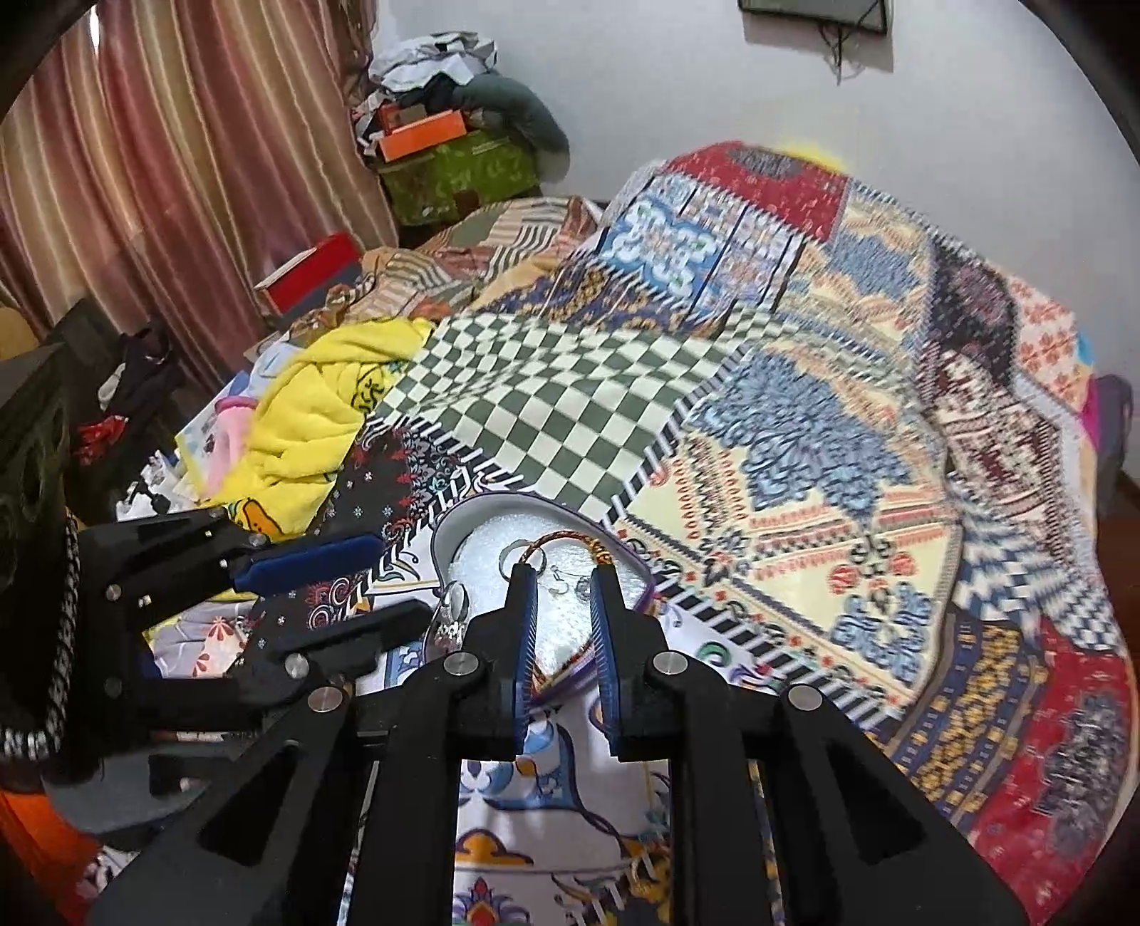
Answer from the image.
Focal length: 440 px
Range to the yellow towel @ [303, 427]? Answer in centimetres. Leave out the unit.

41.2

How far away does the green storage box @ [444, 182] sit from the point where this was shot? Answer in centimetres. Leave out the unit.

119.8

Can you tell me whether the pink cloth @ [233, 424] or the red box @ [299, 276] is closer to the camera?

pink cloth

